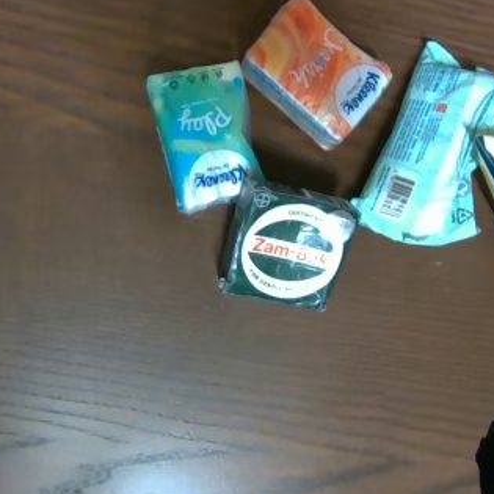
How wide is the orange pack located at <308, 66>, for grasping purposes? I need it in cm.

7.2 cm

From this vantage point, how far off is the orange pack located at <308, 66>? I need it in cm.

28.2 cm

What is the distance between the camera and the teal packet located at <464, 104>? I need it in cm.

29.2 cm

